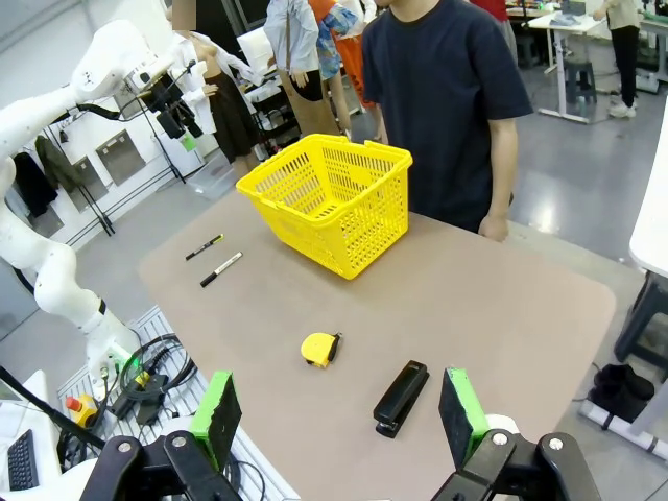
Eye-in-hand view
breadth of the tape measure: 7 cm
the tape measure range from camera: 64 cm
